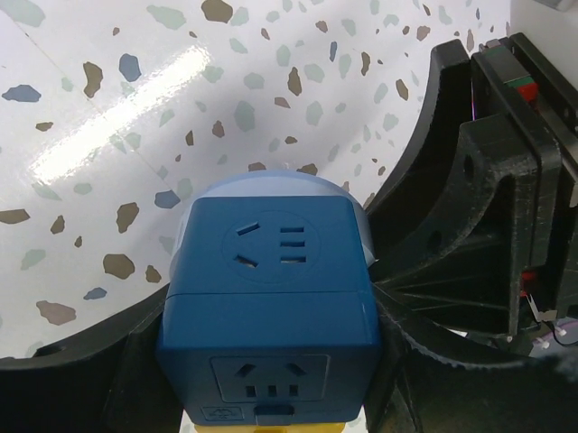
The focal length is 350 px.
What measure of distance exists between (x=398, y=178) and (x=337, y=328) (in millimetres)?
95

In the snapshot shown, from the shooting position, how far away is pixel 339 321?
0.300ft

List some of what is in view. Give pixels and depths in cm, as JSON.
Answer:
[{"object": "blue socket cube", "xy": [271, 298], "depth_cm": 9.5}]

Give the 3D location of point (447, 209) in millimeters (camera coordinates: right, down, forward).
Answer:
(50, -3, 116)

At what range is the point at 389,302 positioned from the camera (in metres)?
0.10

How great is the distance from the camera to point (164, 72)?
0.714 ft

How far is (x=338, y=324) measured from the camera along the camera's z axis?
9.1 cm

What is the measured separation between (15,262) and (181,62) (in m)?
0.15

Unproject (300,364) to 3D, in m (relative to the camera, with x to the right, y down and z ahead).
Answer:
(0.001, 0.038, 0.092)

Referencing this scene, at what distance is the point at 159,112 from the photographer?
21.8 centimetres

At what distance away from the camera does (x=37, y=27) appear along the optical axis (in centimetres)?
18.4

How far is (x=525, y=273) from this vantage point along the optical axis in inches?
5.53

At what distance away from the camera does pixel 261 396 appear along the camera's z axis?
10.2 centimetres

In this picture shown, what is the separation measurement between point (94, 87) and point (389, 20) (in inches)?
9.68

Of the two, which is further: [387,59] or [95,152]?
[387,59]

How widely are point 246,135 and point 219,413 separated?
184mm

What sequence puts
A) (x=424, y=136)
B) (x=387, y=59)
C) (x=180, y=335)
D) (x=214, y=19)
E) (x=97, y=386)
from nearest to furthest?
1. (x=97, y=386)
2. (x=180, y=335)
3. (x=424, y=136)
4. (x=214, y=19)
5. (x=387, y=59)
